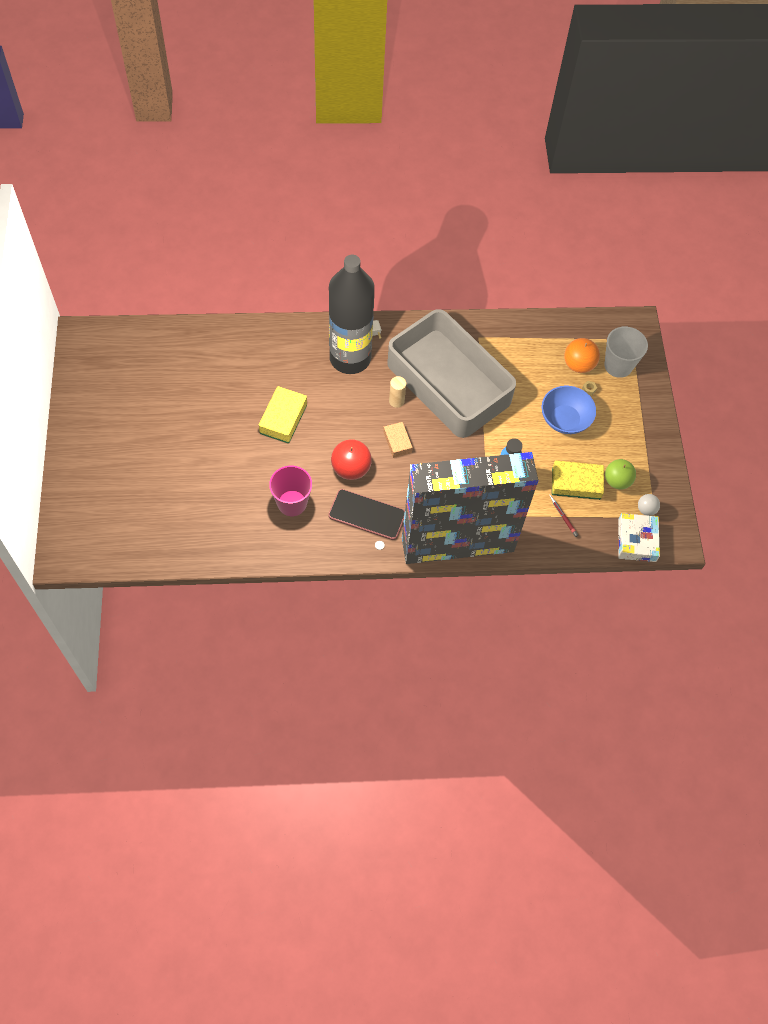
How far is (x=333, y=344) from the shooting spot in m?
2.279

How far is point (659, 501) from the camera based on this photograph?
7.225ft

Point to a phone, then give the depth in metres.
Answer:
(367, 514), 2.193 metres

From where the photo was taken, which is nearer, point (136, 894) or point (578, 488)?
point (578, 488)

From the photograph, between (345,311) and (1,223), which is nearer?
(1,223)

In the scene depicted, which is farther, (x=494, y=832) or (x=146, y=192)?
(x=146, y=192)

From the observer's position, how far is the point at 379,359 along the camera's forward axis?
236.5 centimetres

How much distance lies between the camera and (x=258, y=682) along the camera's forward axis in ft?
8.842

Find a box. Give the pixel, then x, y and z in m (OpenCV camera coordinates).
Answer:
(397, 439), at (0.027, -0.145, 2.253)

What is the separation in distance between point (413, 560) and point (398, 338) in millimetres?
477

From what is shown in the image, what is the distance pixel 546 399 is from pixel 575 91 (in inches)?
50.87

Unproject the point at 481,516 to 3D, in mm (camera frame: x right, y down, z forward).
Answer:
(174, 8, 2012)

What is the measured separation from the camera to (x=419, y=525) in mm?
2010

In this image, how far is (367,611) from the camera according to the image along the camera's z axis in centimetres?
278.6

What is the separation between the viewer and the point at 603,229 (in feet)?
11.015

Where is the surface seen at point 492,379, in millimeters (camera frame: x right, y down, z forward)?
(225, -275, 2338)

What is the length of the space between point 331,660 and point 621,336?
3.369ft

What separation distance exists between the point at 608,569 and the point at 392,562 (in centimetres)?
41.9

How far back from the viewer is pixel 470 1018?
2385 mm
